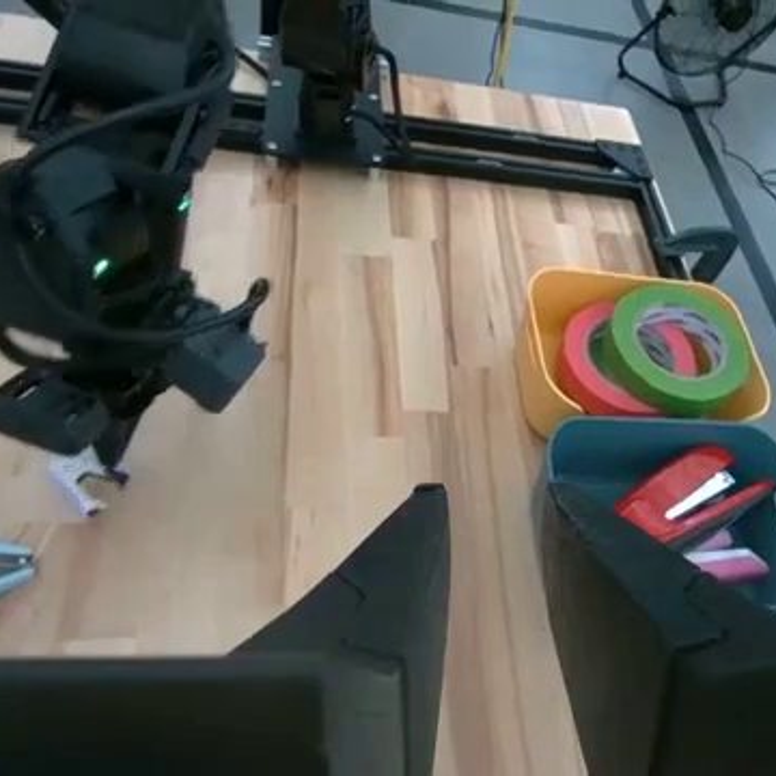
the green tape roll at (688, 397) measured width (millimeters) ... 119
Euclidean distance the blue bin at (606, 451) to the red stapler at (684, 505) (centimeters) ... 7.5
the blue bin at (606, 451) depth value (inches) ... 22.0
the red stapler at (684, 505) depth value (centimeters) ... 51.1
